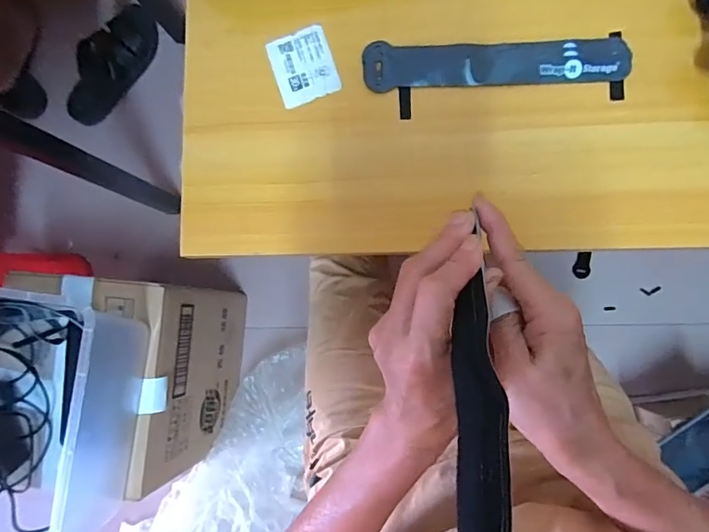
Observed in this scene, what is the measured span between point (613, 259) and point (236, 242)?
2.291ft

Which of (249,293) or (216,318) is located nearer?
(216,318)

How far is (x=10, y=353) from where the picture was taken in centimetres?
63.6

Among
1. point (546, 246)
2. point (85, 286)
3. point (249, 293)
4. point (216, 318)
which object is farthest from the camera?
point (249, 293)

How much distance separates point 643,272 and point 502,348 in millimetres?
693

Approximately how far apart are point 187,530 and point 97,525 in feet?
1.671

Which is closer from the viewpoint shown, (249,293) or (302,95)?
(302,95)

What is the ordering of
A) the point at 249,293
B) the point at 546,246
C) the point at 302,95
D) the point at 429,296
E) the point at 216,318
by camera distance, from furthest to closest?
the point at 249,293 → the point at 216,318 → the point at 302,95 → the point at 546,246 → the point at 429,296

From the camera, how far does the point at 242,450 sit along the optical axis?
0.767 meters

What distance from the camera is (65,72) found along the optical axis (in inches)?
41.33

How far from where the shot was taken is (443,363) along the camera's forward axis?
22.1 centimetres

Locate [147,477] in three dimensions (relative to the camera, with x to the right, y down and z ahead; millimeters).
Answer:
(-271, 279, 607)

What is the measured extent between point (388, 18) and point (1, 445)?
66.8 centimetres

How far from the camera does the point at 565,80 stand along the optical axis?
350 millimetres

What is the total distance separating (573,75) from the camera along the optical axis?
1.146 feet

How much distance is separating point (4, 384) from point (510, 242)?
0.702 metres

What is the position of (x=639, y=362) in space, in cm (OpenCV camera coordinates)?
(49.8, 16.8, 77.1)

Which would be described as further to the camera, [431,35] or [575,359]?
[431,35]

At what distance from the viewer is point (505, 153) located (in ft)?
1.161

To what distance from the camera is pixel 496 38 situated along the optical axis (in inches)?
14.25

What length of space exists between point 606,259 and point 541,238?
54.8 centimetres

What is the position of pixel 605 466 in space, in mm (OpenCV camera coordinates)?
(131, 104, 228)

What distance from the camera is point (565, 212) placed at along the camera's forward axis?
1.114 ft
